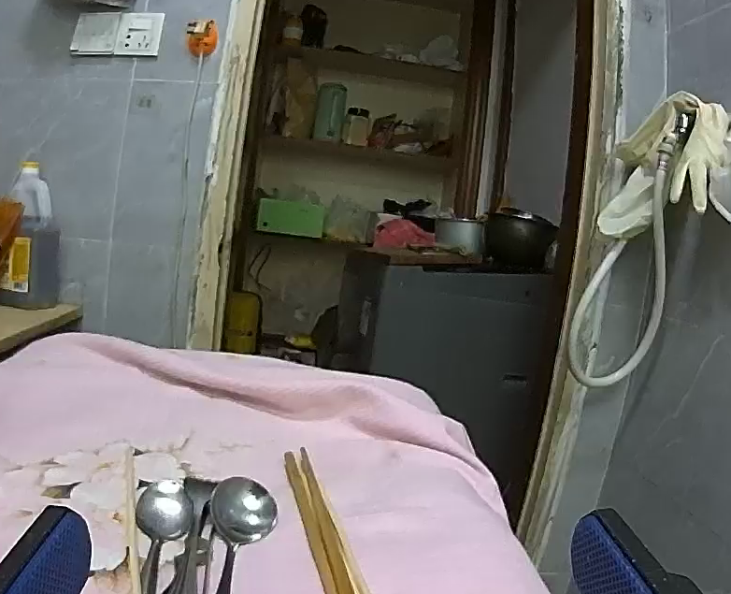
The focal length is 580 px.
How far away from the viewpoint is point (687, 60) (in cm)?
93.4

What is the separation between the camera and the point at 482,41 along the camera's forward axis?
2167 mm

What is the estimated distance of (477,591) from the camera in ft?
0.912

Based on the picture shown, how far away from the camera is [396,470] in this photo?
1.443 ft

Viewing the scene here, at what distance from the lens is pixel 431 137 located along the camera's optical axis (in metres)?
2.309

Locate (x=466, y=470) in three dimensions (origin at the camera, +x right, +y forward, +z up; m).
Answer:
(0.086, 0.462, -0.144)

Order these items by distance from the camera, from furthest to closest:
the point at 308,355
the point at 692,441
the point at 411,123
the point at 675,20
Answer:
the point at 411,123, the point at 308,355, the point at 675,20, the point at 692,441

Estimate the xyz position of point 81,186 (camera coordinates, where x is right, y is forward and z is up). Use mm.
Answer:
(-502, 929, 206)

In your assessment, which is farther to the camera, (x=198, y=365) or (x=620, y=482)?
(x=620, y=482)

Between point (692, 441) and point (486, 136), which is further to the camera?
point (486, 136)

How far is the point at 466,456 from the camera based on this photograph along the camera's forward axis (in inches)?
18.88

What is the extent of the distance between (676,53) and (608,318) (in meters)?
0.565

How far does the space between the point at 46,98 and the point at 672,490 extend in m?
1.320

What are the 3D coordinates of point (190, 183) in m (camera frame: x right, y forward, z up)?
(-0.302, 0.960, 0.201)

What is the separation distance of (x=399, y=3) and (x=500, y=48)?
19.27 inches

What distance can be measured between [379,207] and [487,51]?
791 millimetres

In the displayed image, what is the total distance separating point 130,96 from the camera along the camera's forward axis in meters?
0.923

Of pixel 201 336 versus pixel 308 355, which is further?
pixel 308 355

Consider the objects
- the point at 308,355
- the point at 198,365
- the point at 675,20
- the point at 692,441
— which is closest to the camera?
the point at 198,365

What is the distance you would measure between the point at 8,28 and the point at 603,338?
1.308 meters

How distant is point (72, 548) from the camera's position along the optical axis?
9.1 centimetres

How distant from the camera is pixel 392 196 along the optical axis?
7.614ft

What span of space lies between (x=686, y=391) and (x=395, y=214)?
147.5 cm
